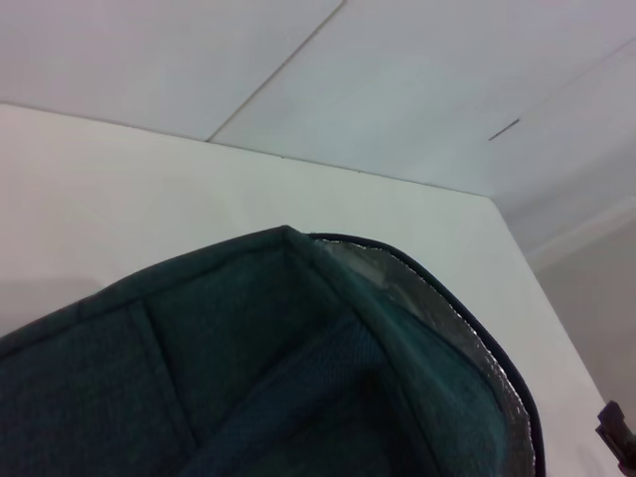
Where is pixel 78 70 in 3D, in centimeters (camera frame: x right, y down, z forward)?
(-15.2, -11.2, 39.8)

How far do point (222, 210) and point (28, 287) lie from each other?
18.4cm

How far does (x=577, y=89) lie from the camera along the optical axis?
69.3 centimetres

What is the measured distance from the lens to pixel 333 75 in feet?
1.649

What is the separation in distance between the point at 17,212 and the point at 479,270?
0.596 m

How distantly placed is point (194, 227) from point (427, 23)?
0.799 feet

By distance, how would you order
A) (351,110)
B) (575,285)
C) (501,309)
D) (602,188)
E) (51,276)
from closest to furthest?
(51,276) → (351,110) → (501,309) → (602,188) → (575,285)

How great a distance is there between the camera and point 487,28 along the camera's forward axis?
51.6 cm

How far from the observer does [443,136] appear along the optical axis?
0.688m

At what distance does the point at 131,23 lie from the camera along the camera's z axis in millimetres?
377

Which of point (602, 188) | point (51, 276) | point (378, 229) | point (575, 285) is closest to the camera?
point (51, 276)

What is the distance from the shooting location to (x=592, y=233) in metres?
1.422

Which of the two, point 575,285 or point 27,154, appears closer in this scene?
point 27,154

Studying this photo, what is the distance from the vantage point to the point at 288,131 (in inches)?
22.17

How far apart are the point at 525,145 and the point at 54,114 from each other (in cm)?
59.2

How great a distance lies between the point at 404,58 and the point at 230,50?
0.530ft

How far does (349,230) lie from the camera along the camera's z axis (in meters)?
0.628

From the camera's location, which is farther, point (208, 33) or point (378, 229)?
point (378, 229)

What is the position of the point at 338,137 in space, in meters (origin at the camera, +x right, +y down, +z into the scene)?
(0.026, -0.104, 0.607)

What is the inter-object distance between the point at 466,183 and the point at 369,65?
40.2 cm

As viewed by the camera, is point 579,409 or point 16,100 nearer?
point 16,100

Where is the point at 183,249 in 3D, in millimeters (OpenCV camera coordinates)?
(-95, 6, 448)

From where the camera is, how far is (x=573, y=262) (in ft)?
5.034
